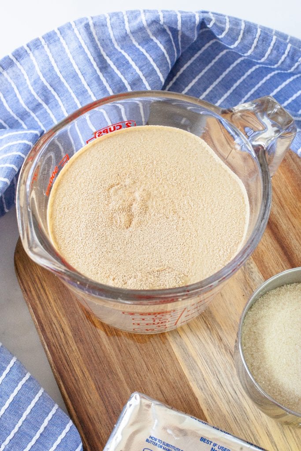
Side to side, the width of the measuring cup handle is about 3 cm.
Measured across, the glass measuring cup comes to 12 cm.
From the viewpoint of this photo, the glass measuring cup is 46 cm away.
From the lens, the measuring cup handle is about 44 cm away.
